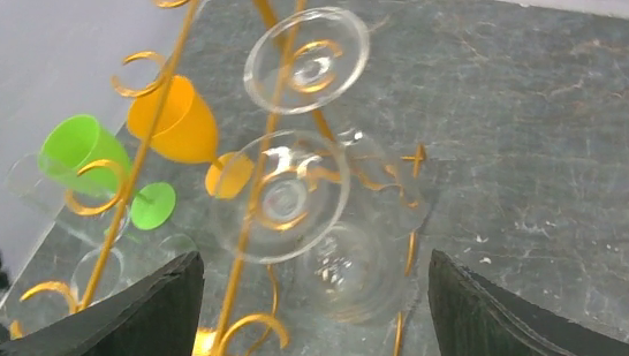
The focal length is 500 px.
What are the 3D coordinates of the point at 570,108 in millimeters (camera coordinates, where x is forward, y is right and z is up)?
(574, 296, 79)

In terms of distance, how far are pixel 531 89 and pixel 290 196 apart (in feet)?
1.544

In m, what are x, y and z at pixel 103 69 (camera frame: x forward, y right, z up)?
(0.842, -0.353, 0.180)

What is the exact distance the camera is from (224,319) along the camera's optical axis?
0.732 feet

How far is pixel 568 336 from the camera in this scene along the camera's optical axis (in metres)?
0.081

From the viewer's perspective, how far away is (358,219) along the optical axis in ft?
1.038

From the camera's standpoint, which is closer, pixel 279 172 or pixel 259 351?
pixel 279 172

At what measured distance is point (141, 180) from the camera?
743 mm

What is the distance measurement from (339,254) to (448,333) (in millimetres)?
186

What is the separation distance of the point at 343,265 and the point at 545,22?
0.502m

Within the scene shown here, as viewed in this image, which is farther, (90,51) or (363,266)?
(90,51)

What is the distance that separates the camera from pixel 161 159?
75.1 cm

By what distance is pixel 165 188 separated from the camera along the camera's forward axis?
0.719 m

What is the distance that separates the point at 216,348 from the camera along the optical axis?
21.6 centimetres

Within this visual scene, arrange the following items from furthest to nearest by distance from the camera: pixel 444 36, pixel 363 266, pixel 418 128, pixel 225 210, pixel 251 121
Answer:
pixel 251 121, pixel 444 36, pixel 418 128, pixel 363 266, pixel 225 210

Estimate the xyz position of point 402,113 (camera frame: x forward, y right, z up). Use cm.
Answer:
(64.7, 11.4, 8.2)

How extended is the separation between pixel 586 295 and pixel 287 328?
1.028 ft

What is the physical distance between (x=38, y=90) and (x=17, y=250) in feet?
0.847

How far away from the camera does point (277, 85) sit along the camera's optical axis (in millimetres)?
275

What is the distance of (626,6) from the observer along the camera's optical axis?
0.610 m

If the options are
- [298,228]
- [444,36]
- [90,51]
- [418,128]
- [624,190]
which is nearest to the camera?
[298,228]

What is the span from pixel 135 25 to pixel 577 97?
0.701 metres

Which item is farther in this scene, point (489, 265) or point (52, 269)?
point (52, 269)
